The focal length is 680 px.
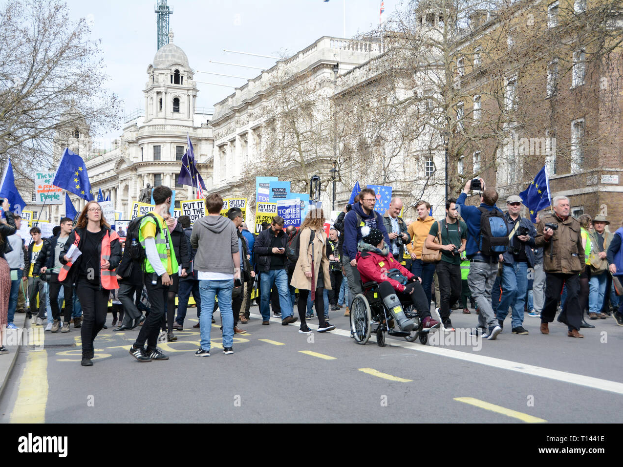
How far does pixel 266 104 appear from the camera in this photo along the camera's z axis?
57.0 meters

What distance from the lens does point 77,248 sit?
841 cm

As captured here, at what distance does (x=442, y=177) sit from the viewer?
29.7 meters

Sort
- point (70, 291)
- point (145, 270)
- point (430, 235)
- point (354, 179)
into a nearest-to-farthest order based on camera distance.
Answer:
point (145, 270) < point (430, 235) < point (70, 291) < point (354, 179)

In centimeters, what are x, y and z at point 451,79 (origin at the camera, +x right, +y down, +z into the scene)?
(527, -577, 2563)

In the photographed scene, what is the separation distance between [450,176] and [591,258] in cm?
1170

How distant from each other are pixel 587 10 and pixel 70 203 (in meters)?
14.7

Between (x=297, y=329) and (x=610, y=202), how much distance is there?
21.7m

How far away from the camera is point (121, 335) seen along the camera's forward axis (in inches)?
460

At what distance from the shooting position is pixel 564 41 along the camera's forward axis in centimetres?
1880

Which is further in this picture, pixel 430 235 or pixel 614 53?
pixel 614 53

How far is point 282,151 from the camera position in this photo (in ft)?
124

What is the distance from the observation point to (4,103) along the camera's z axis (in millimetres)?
24043

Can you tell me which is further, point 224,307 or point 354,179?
point 354,179

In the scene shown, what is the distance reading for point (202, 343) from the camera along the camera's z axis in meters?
8.82

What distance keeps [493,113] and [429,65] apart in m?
2.98

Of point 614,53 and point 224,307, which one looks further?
point 614,53

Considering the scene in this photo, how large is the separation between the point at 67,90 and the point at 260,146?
32.5 meters

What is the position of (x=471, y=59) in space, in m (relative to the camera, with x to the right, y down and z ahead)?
(6.16, -6.68, 26.24)

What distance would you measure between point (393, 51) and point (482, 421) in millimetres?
22376

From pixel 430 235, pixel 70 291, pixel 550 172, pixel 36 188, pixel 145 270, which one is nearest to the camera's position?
pixel 145 270

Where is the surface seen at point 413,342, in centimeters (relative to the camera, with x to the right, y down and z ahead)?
(139, 149, 933)

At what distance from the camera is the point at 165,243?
842 centimetres
